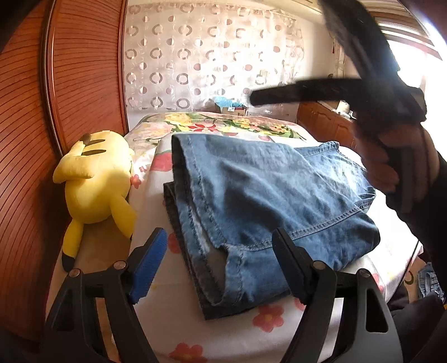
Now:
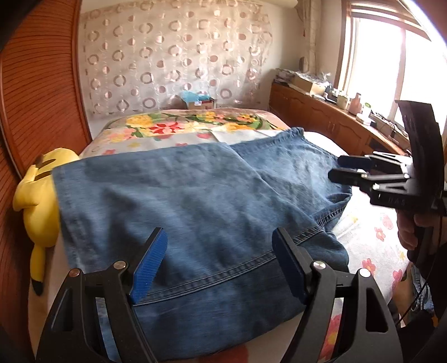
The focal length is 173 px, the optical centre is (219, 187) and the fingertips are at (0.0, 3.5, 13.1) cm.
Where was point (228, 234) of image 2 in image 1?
[308, 205]
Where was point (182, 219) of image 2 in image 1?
[278, 192]
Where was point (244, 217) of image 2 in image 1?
[314, 196]
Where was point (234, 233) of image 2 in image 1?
[311, 206]
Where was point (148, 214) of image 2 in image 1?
[257, 185]
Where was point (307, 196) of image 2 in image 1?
[347, 192]
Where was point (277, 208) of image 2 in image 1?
[332, 195]
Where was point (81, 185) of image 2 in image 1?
[203, 154]
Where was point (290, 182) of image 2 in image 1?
[335, 181]
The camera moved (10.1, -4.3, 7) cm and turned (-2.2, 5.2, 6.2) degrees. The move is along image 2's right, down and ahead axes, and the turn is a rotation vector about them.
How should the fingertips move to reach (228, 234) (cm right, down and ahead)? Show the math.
In image 1: (308, 205)
Lens distortion: too large to triangulate
Depth by eye ≈ 17.0 cm
Right of the camera = (x − centre x) × depth ÷ focal length = (228 − 219) × 17.0 ÷ 173 = 0.9 cm
Down from the camera = (y − centre y) × depth ÷ focal length = (234 − 187) × 17.0 ÷ 173 = 4.6 cm
From the fingertips = (right, down, depth) − fingertips = (0.9, 4.6, 17.0) − (0.0, 3.5, 13.1) = (0.9, 1.1, 3.9) cm
If I closed now, would that point be between the fingertips? no
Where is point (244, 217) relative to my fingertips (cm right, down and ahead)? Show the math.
In image 1: (314, 196)
Lens distortion: too large to triangulate
Depth by eye ≈ 18.7 cm
Right of the camera = (x − centre x) × depth ÷ focal length = (244 − 219) × 18.7 ÷ 173 = 2.7 cm
Down from the camera = (y − centre y) × depth ÷ focal length = (217 − 187) × 18.7 ÷ 173 = 3.2 cm
From the fingertips = (right, down, depth) − fingertips = (2.7, 3.2, 18.7) − (0.0, 3.5, 13.1) = (2.7, -0.3, 5.6) cm
If I closed now, would that point be between the fingertips? no
